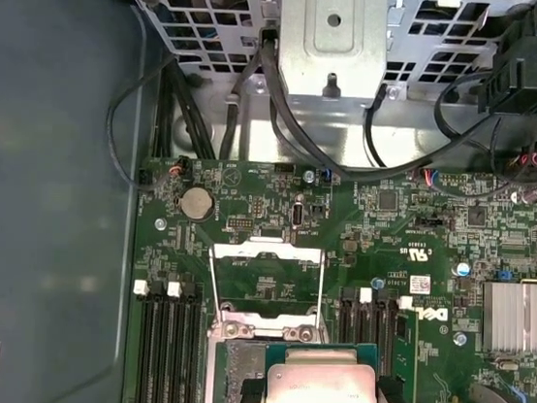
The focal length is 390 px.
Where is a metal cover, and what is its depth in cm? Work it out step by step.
Location: (523, 313)
Edges: (522, 351), (524, 284)
Size in the image = √((524 − 522)² + (351 − 284)²) = 67 px
True size ≈ 4.0 cm
Distance = focal length × true size / size in the image = 390 × 4.0 / 67 = 23.3 cm
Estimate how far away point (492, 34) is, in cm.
20.5
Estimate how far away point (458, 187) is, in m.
0.250
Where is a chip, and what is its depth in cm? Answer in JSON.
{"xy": [388, 198], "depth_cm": 25.0}
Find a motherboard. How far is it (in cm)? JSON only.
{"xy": [473, 293], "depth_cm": 24.3}
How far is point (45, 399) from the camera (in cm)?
17.0
